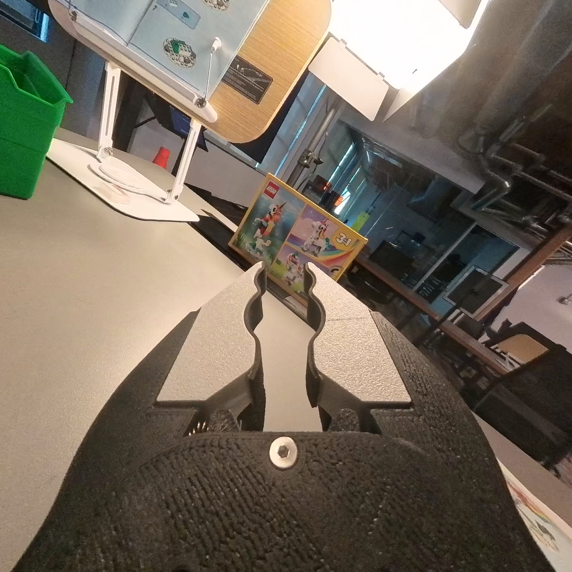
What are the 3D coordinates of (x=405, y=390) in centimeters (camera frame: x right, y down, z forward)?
(3.3, 2.9, 6.6)

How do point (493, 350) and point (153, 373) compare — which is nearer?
point (153, 373)

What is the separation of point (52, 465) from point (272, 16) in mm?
491

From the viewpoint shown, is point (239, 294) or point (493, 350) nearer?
point (239, 294)

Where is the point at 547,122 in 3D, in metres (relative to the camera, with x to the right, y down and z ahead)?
(3.162, -1.973, 2.903)

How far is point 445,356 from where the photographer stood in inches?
159.17

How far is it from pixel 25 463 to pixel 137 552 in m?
0.10

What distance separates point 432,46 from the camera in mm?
346

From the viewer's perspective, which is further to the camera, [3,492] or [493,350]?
[493,350]

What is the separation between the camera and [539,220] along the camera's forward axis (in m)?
3.97

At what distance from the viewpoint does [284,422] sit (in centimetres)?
18.5

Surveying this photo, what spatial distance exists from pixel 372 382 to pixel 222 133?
37.1 cm

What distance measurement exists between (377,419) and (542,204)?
18.613ft

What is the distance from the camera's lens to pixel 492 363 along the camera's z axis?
5.728 feet

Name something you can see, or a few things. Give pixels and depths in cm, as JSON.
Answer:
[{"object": "pale table", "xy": [77, 294], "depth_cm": 17.6}, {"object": "lego set box", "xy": [297, 241], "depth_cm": 38.6}, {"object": "green bin", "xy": [24, 124], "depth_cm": 19.3}, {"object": "printed booklet", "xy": [538, 526], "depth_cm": 24.9}, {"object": "white stand", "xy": [124, 173], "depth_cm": 41.7}]

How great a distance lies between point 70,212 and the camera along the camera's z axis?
0.25 meters

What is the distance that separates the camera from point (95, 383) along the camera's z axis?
0.14 metres

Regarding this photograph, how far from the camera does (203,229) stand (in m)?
0.42
